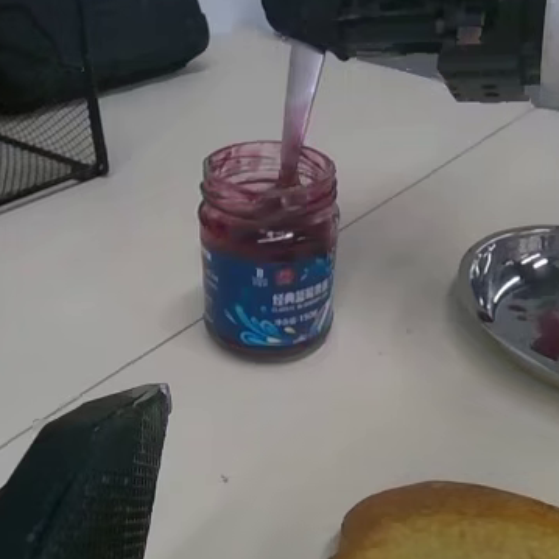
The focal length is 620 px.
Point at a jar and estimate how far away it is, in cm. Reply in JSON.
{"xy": [267, 231], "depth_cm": 23.2}
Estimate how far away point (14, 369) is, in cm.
25.9
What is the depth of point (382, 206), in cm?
40.5
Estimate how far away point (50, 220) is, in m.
0.36
